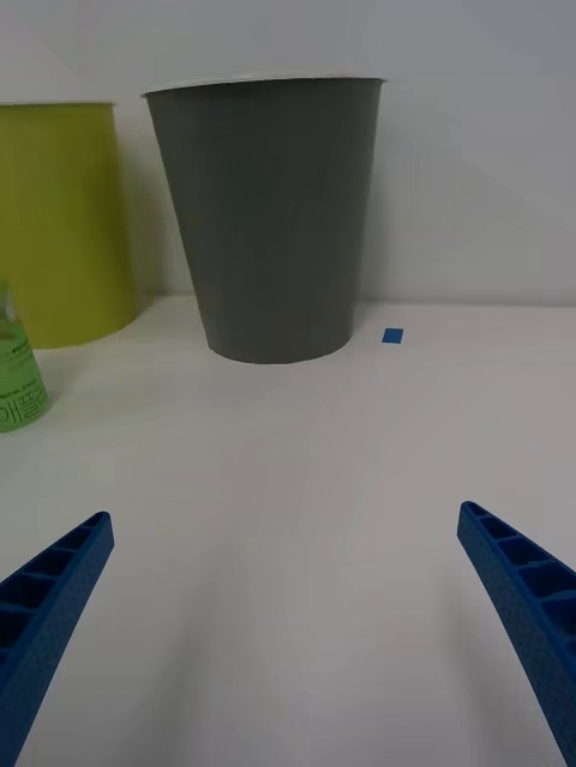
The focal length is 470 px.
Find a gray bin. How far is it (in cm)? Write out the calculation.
Location: (270, 217)
Edges: (263, 80), (273, 364)
Size in pixels = sqrt((273 - 263)^2 + (364 - 80)^2) = 284 px
Real size: about 22.7 cm
Depth = focal length * real size / size in pixels = 470 * 22.7 / 284 = 37.6 cm
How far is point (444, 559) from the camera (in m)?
0.244
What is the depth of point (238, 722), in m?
0.182
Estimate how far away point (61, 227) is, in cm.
45.0
